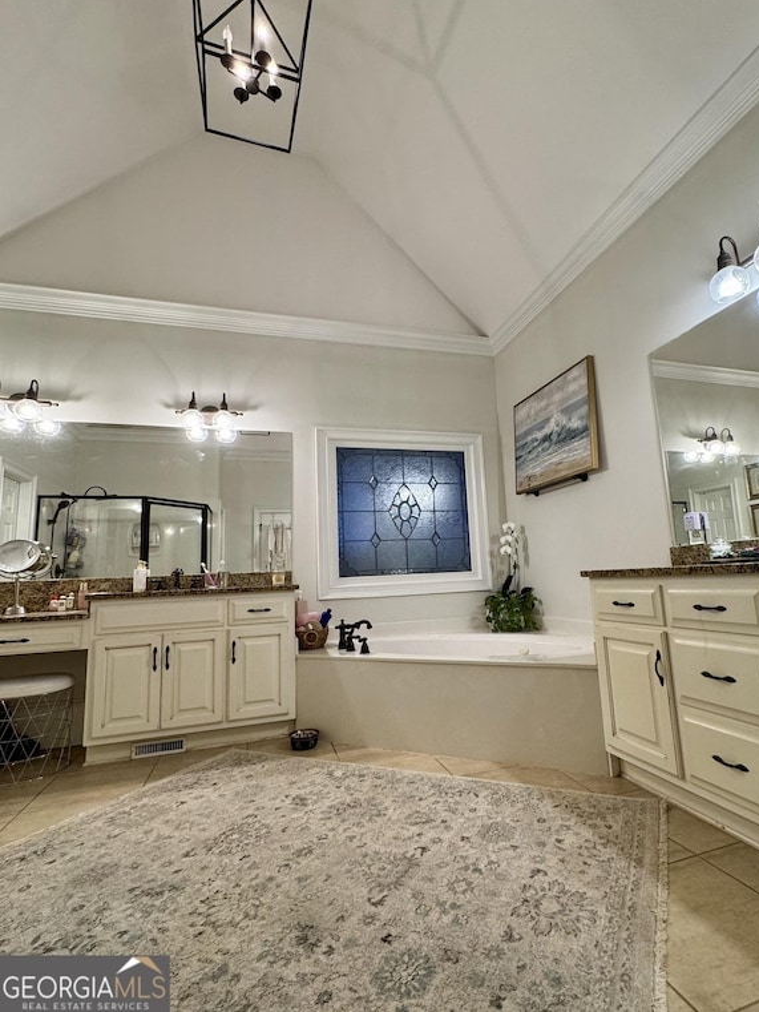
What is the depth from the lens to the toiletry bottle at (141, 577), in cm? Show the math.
Edges: (142, 560), (138, 593)
True size across the line of sight ~ 20.1 cm
Apparent size = sqrt((142 - 138)**2 + (593 - 560)**2) = 33 px
Focal length ~ 570 px
Distance from the camera = focal length * true size / apparent size = 570 * 20.1 / 33 = 347.2 cm
